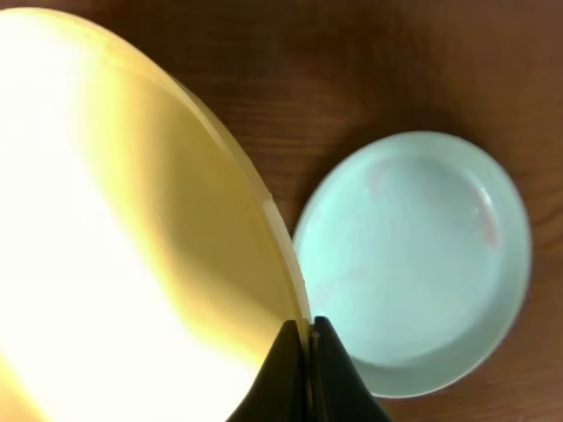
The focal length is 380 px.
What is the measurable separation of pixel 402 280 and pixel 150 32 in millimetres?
240

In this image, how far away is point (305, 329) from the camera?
0.09 meters

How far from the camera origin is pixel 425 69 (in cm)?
27.3

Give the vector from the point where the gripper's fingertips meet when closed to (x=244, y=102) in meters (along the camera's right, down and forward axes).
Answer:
(-0.028, -0.106, 0.157)

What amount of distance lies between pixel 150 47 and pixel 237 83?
57 millimetres

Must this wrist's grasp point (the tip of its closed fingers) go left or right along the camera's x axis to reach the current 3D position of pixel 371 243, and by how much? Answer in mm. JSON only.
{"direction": "right", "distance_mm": 61}

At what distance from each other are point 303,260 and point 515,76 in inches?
8.67

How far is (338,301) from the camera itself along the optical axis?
0.27 m

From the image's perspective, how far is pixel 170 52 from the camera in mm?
240

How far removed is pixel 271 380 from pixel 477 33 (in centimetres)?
30.8

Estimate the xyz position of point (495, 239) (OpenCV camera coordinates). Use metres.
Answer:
(0.166, 0.022, 0.287)

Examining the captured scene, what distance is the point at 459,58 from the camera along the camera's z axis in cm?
27.7

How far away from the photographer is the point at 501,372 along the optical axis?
1.018 feet

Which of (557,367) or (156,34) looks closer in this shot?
(156,34)

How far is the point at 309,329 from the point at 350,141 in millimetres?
202

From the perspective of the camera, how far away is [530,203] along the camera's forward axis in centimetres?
30.1

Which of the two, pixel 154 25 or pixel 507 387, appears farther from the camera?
pixel 507 387

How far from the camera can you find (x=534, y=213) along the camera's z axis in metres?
0.30

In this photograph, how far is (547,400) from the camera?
1.058ft

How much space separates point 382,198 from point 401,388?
14.1 centimetres

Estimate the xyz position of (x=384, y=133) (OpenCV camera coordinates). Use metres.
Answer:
(0.074, -0.056, 0.272)

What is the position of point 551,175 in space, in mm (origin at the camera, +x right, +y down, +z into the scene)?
(223, -29, 302)

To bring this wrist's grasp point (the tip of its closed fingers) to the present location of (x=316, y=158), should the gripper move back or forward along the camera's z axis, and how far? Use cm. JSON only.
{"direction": "forward", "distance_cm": 16.9}

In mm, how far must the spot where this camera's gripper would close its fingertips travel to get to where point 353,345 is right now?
199
